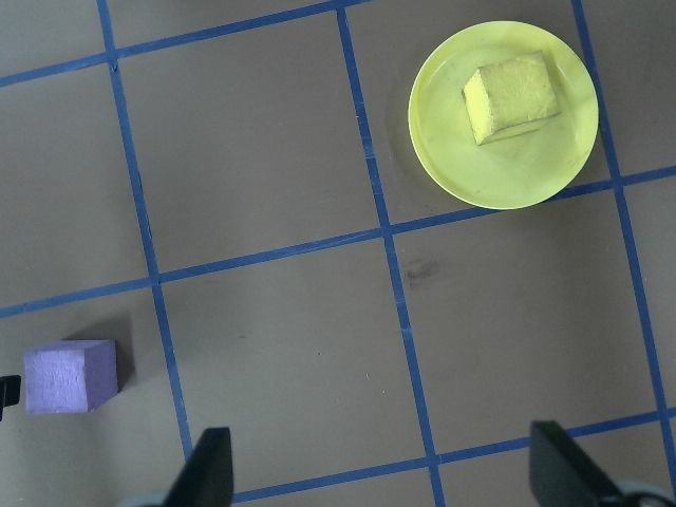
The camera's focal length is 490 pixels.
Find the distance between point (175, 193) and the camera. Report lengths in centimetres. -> 50.6 cm from the camera.
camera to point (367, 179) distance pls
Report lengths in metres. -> I'd estimate 0.501 m.
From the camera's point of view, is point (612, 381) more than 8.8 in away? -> yep
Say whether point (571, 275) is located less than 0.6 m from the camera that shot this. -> yep
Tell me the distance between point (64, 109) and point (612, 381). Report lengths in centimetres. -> The distance is about 63.1 cm.
